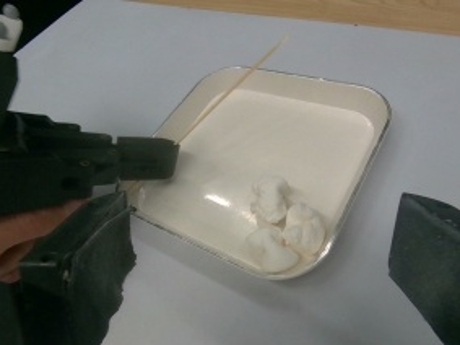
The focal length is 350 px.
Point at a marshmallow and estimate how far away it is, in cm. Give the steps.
Location: (277, 257)
Edges: (258, 230), (284, 269)
Size in the image = √((284 - 258)² + (269 - 230)²) = 47 px
Real size ≈ 2.6 cm
Depth = focal length · real size / size in the image = 350 · 2.6 / 47 = 19.4 cm
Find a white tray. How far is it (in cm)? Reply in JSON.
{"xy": [296, 127], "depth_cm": 25.7}
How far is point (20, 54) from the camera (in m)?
0.461
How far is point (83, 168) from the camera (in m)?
0.191
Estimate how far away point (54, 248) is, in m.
0.068
